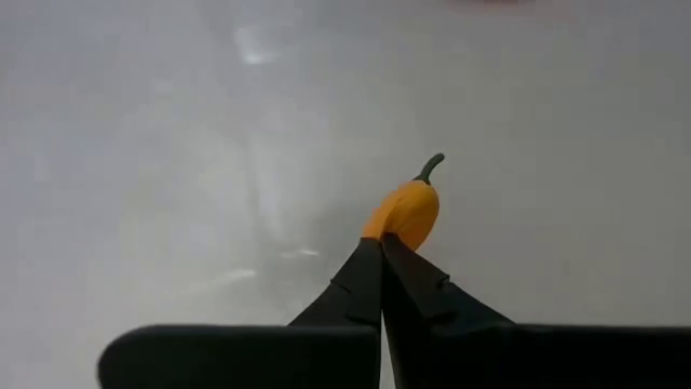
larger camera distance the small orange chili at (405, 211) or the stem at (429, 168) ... the stem
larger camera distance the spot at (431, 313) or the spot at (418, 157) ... the spot at (418, 157)
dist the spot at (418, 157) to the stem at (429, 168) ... 8 mm
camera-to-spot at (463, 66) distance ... 199 mm
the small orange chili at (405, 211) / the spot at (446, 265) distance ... 94 mm
